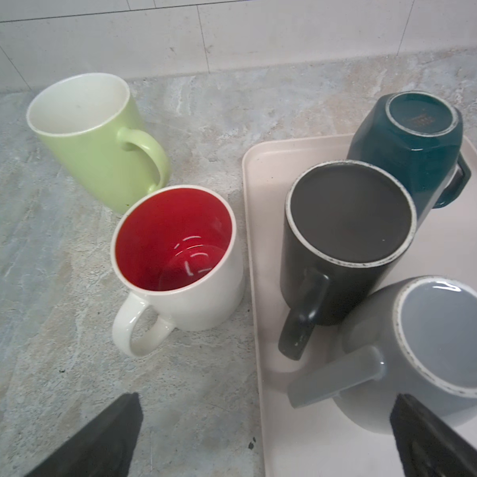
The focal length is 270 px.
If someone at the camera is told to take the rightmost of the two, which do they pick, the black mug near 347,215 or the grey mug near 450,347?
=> The grey mug
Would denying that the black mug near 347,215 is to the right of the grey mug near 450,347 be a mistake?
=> No
